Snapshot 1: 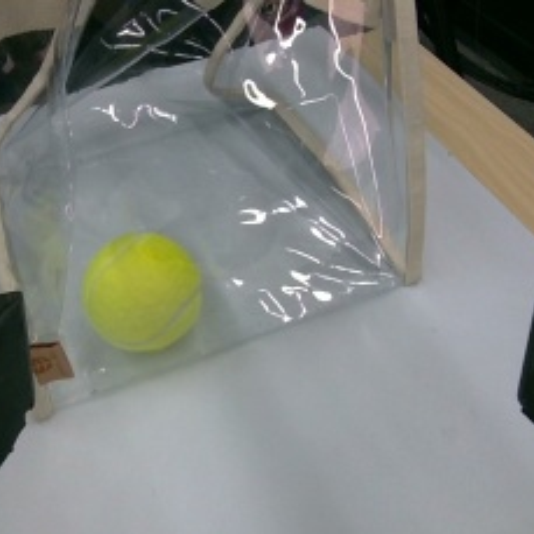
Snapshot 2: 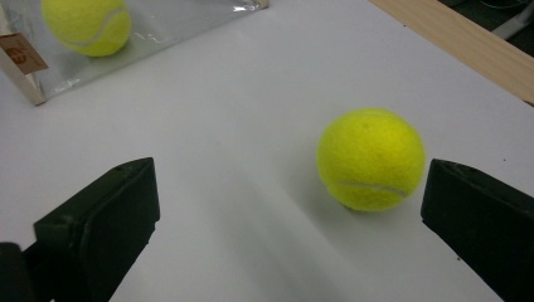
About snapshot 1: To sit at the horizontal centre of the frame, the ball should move right.
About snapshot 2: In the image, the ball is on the right.
